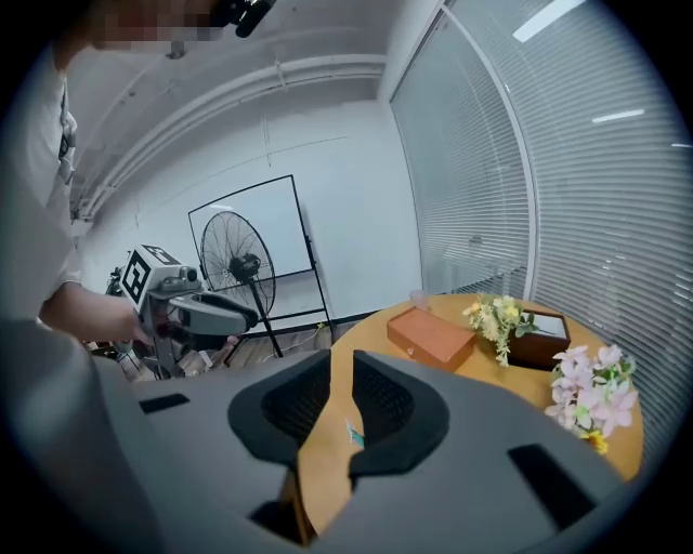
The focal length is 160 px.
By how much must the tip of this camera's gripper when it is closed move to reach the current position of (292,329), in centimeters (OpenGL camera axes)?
(-68.5, -71.5, -198.1)

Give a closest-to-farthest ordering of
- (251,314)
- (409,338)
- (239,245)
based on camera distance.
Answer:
(251,314), (409,338), (239,245)

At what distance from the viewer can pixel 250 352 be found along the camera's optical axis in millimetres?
1778

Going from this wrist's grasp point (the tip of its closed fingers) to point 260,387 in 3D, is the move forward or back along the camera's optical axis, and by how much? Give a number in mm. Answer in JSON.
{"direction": "back", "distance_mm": 53}

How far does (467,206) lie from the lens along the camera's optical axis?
0.857 meters

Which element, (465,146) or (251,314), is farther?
(465,146)

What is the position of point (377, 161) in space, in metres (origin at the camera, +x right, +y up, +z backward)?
(0.369, 1.242, -1.614)

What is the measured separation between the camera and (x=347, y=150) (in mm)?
1578

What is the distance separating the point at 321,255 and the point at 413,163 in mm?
1350

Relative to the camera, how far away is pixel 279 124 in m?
1.449

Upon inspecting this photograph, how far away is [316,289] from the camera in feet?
6.374

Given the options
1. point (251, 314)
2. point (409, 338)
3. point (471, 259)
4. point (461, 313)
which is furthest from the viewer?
point (471, 259)

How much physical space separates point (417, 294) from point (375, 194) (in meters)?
1.428

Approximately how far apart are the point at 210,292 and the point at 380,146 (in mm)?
2087

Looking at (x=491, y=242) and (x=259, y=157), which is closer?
(x=491, y=242)

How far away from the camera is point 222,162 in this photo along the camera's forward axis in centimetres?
149.4

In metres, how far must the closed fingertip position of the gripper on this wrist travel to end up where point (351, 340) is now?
0.547

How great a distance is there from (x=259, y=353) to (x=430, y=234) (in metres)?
2.282

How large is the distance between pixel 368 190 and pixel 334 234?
61.9cm

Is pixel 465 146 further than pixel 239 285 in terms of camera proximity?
No

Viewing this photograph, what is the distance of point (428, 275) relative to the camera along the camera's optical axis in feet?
5.184

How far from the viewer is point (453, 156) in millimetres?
819

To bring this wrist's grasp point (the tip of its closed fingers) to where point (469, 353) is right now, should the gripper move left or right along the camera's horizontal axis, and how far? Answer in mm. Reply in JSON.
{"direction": "right", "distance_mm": 371}

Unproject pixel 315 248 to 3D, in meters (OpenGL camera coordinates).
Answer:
(-0.326, 0.276, -1.833)

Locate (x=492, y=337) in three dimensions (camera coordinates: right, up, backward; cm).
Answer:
(36.5, -16.0, -30.9)

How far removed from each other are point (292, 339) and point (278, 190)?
67.93 inches

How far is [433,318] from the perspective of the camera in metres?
0.505
